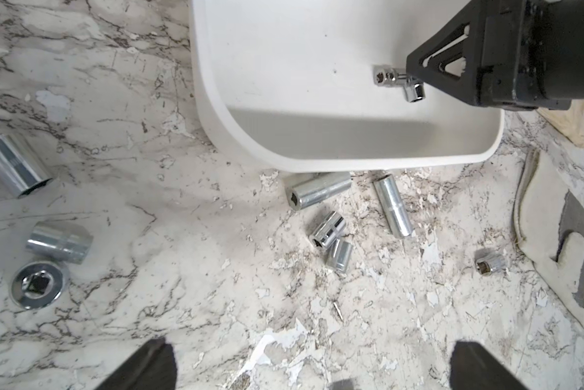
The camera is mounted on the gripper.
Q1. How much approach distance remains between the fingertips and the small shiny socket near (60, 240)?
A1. About 2.6 inches

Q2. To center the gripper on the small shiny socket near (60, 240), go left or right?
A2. Left

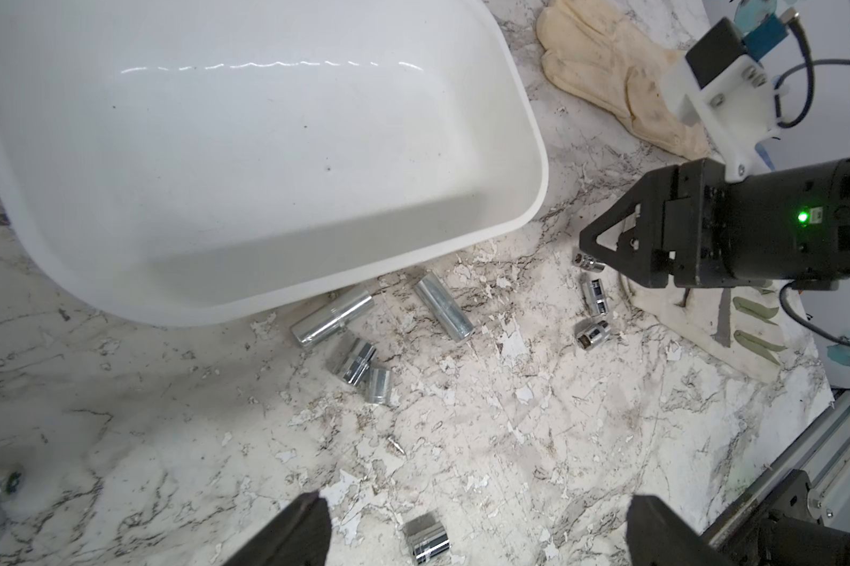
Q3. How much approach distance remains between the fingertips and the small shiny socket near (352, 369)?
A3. About 4.4 inches

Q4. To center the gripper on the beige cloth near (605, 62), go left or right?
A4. Right

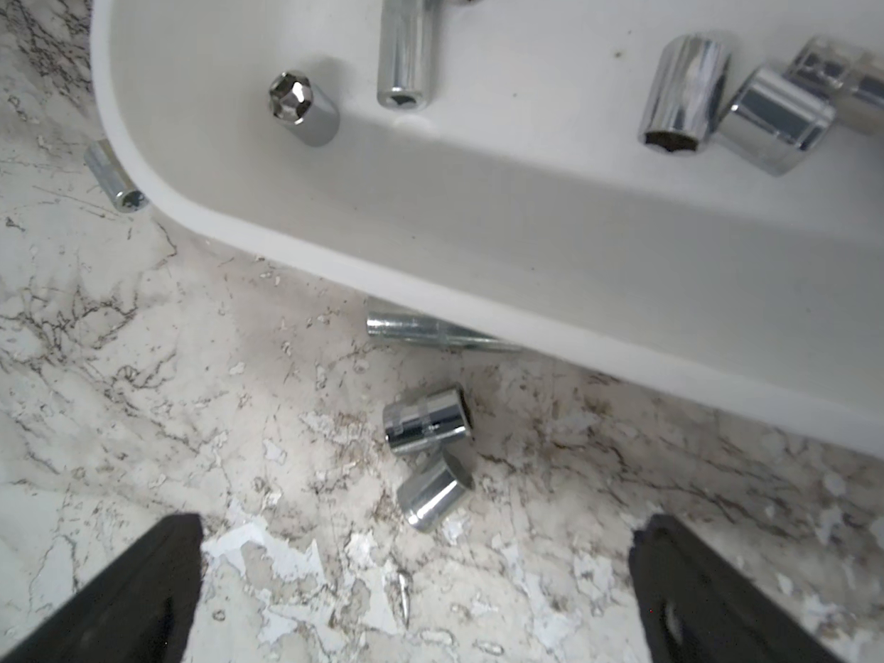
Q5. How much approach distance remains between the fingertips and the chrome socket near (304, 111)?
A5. About 3.7 inches

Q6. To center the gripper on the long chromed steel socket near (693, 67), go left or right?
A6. Right

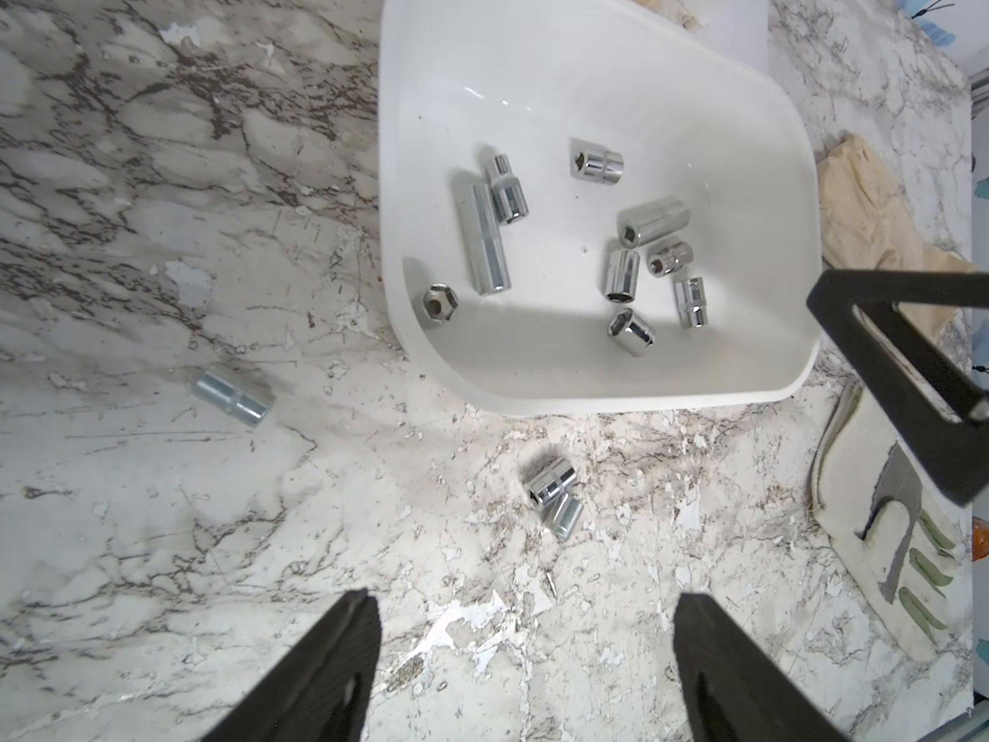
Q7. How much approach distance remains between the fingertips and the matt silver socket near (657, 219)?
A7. About 8.5 inches

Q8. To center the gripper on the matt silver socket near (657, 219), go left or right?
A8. Right

